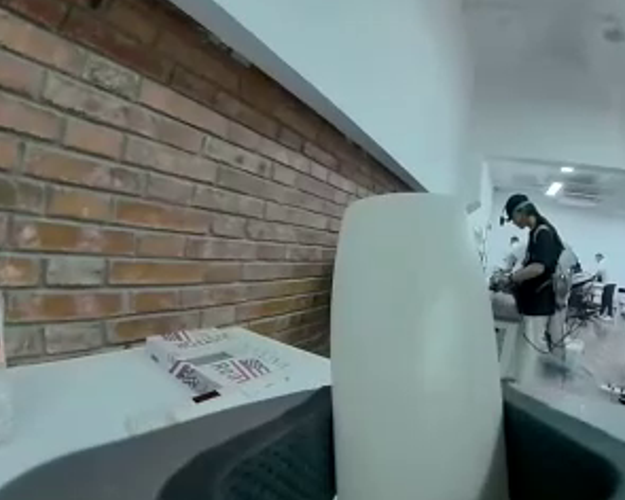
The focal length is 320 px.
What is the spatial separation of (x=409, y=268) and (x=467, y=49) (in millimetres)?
3219

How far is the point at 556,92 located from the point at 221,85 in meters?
3.182

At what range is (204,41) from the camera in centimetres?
67.4

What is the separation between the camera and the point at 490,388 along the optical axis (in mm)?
74

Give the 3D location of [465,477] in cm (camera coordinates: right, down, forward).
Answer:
(3.5, 6.0, 6.6)

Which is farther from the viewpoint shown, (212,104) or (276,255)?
(276,255)

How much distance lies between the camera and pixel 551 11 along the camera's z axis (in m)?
1.658

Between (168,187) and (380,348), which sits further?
(168,187)

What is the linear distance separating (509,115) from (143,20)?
319.4 cm

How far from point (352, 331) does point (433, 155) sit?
203.4 cm

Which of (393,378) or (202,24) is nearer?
(393,378)

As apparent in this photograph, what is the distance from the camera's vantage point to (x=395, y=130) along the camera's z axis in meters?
1.325

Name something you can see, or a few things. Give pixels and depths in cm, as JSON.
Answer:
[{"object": "cream telephone handset", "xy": [418, 456], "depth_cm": 6.9}]

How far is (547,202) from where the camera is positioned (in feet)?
12.983

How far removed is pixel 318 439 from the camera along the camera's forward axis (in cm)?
8.0

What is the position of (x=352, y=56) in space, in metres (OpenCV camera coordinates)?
(0.101, -0.623, 0.931)

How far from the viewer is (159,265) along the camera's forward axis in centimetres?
71.6

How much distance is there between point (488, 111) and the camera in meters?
2.732
